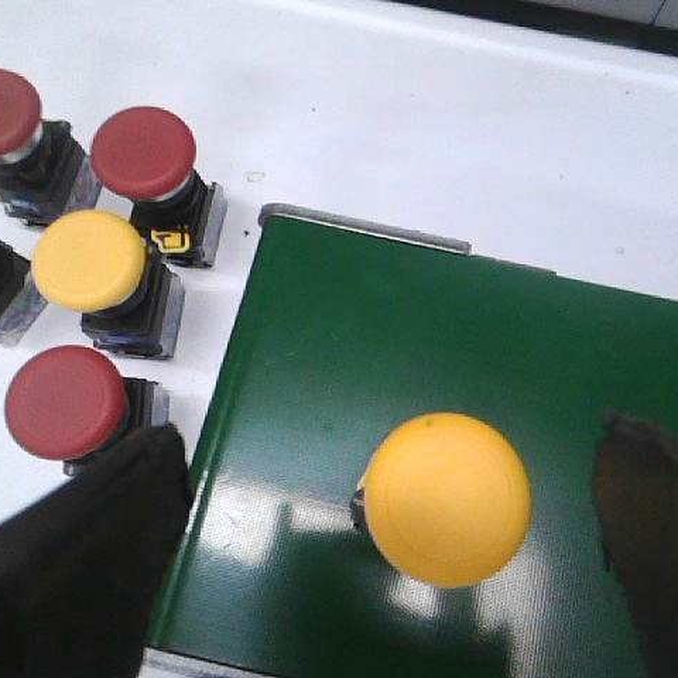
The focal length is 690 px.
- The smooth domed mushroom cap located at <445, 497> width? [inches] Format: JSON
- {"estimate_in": 1.6}
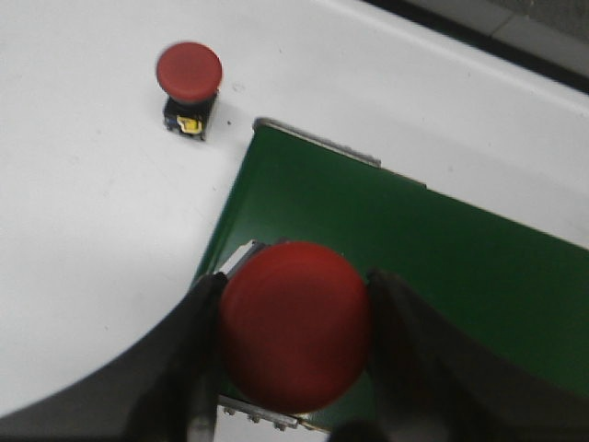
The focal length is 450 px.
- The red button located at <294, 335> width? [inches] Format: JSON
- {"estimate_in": 1.4}
